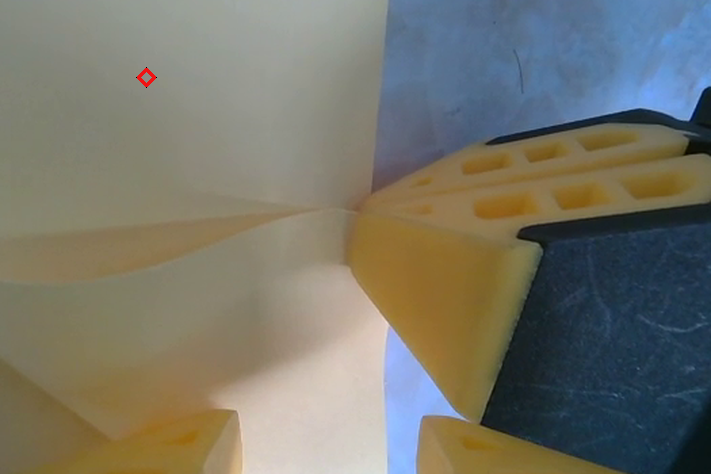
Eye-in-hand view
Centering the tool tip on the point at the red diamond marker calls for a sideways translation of three centimetres left.
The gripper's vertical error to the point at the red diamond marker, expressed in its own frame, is six centimetres up.
